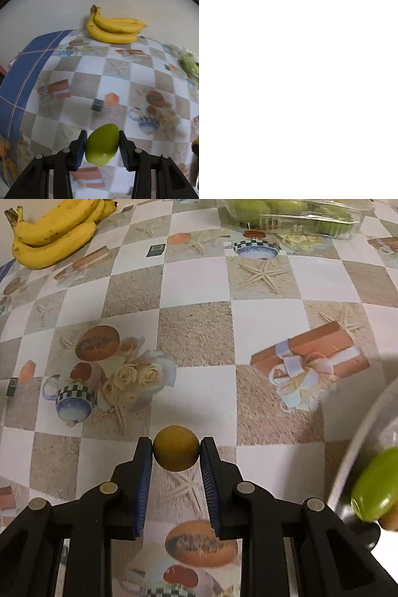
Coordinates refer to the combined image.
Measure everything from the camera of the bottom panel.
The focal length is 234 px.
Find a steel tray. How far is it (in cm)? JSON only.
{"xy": [365, 446], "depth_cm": 11.6}
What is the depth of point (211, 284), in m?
0.206
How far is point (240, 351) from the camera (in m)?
0.179
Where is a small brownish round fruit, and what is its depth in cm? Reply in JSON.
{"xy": [175, 447], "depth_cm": 11.5}
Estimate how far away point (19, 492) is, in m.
0.195
